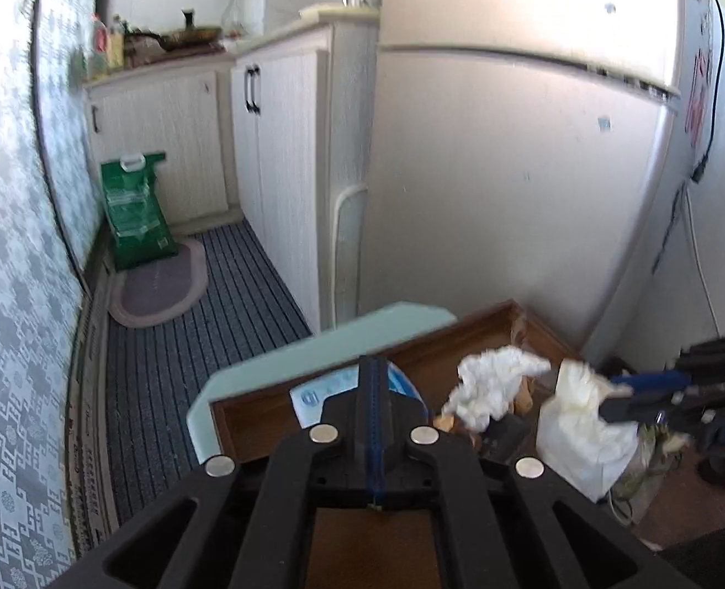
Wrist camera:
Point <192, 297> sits 99cm from the camera.
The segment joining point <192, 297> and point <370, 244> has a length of 69cm.
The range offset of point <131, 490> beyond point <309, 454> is 41cm.
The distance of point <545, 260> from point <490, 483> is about 27cm.
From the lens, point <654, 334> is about 51cm away.
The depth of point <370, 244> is 59cm.
